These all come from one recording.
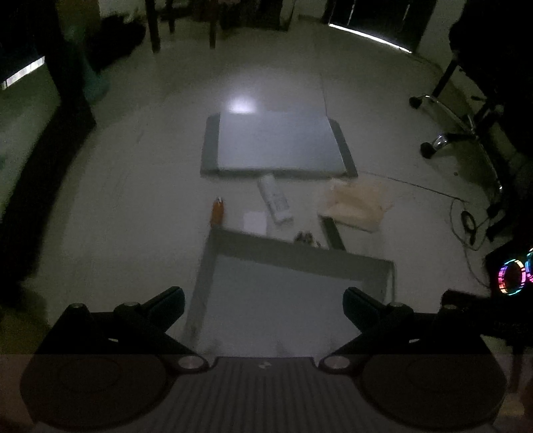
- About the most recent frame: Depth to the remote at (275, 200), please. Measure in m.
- 0.594 m
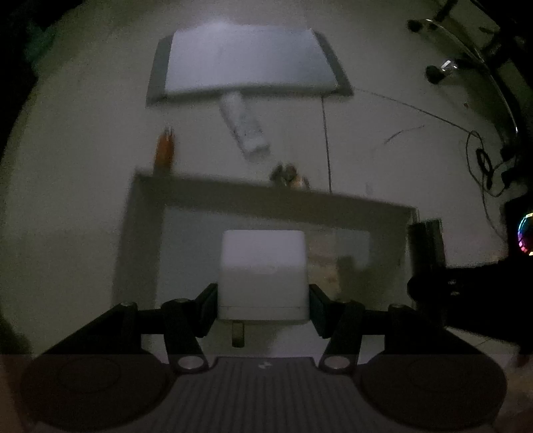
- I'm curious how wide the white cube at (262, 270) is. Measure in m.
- 0.048 m
